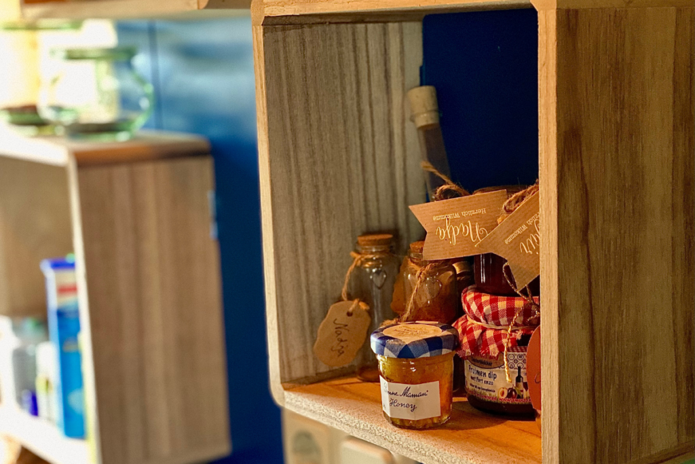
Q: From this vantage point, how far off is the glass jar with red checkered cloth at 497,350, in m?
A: Around 0.652 m.
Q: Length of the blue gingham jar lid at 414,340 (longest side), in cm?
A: It's about 4.4 cm long.
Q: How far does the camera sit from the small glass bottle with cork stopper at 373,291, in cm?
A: It's about 73.1 cm away.
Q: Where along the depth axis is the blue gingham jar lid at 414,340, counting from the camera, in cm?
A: About 64.3 cm from the camera.
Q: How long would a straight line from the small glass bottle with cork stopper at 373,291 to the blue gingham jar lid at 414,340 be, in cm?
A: About 9.3 cm apart.
